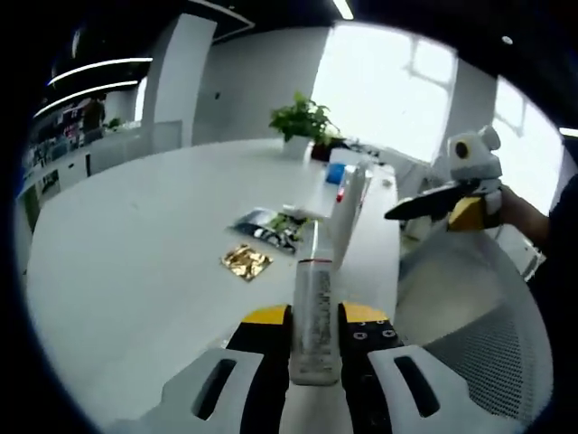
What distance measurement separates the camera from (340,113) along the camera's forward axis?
2101mm

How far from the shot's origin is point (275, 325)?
0.283 ft

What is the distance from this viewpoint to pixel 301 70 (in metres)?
1.947

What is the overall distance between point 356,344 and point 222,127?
10.808 feet

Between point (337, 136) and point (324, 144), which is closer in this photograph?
point (324, 144)

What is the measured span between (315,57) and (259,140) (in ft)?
5.385

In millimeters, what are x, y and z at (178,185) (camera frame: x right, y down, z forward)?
(-386, -109, 467)

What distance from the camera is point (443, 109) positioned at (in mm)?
1598

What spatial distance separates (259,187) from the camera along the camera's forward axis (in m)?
0.557

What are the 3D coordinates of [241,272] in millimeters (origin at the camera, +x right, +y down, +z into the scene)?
(-100, 74, 267)

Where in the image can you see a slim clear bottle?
(314, 306)

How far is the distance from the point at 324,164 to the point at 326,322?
1.026 metres

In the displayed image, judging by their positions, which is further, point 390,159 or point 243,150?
point 390,159

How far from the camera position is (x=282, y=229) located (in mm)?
383

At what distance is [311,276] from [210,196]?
43.0 cm

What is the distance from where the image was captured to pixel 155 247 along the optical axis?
0.836ft

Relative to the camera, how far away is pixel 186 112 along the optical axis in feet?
6.451

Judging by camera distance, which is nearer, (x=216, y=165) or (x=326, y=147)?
(x=216, y=165)

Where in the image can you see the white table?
(136,235)
